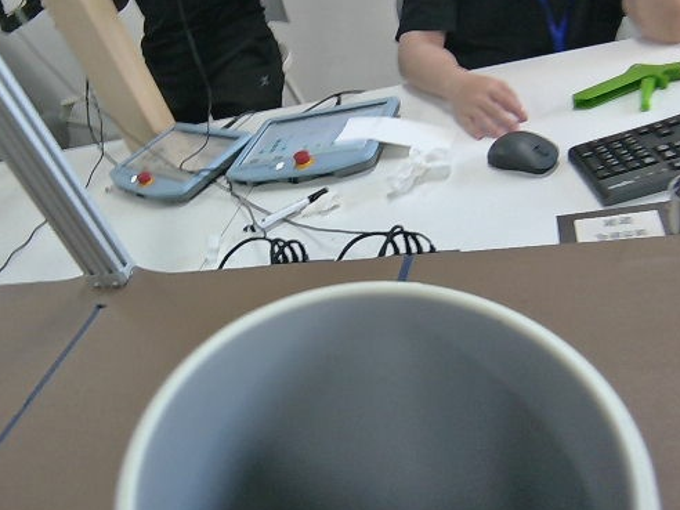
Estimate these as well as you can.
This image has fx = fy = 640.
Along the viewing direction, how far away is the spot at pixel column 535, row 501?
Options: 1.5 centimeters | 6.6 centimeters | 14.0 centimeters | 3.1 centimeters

14.0 centimeters

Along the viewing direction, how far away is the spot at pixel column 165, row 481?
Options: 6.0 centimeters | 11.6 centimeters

11.6 centimeters

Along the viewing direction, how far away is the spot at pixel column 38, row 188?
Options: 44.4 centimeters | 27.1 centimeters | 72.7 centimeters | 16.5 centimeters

72.7 centimeters

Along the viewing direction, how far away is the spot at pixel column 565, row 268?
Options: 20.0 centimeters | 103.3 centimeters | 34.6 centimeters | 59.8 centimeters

59.8 centimeters

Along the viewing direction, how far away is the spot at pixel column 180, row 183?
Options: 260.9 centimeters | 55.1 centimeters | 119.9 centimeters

119.9 centimeters

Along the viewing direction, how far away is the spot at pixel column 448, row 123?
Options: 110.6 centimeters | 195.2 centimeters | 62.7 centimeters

110.6 centimeters

